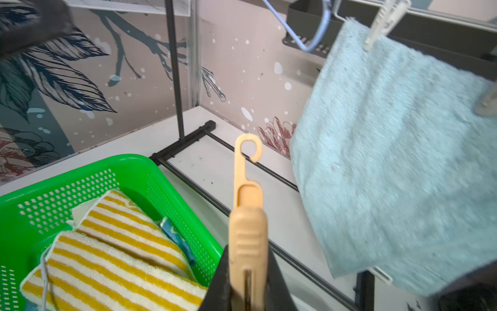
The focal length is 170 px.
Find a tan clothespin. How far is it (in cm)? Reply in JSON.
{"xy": [240, 220], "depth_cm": 6.3}
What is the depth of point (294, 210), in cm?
47.2
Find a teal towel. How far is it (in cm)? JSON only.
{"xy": [394, 148], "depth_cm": 23.3}
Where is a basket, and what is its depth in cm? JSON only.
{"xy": [45, 214], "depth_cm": 30.7}
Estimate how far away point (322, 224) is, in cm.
34.9
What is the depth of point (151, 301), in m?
0.23
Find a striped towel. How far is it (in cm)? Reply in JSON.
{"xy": [116, 266], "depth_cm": 25.4}
